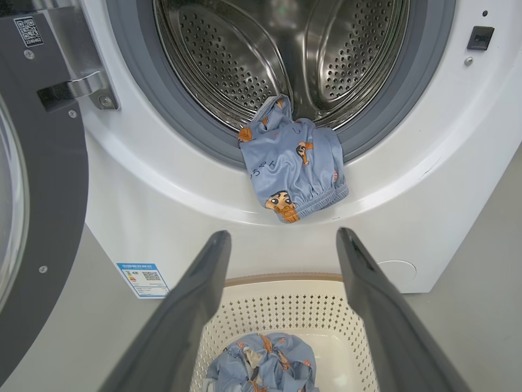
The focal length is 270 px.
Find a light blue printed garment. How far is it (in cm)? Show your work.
Pixel: (293, 151)
Opposite edges: (248, 170), (338, 140)
Size in pixels = √((338 − 248)² + (170 − 140)²) = 95 px
Actual size ≈ 11.2 cm
Distance from the camera = focal length × actual size ÷ size in pixels = 270 × 11.2 ÷ 95 = 31.8 cm
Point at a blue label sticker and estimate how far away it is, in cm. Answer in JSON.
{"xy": [141, 274], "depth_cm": 43.3}
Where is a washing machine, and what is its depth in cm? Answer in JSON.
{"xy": [104, 91], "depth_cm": 26.5}
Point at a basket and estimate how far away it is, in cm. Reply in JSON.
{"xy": [300, 308], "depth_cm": 43.8}
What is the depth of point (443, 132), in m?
0.305
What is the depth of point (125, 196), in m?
0.332
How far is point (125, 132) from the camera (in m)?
0.298
